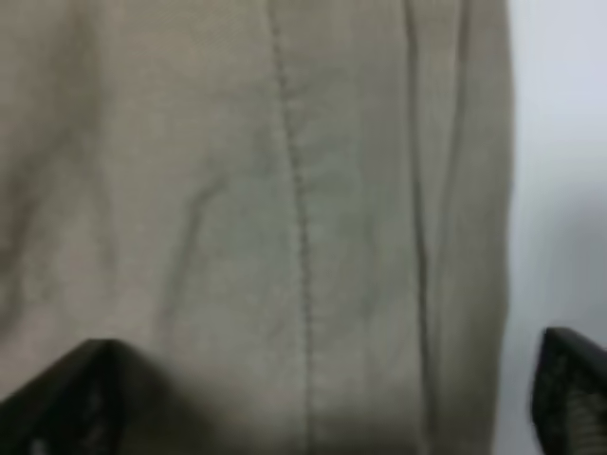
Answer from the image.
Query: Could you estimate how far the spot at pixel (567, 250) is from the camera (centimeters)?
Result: 11.3
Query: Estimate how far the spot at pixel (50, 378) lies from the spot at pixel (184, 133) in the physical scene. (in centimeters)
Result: 4.7
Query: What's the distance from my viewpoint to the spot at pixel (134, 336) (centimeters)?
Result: 11.3
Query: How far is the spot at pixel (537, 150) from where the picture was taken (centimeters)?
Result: 10.8
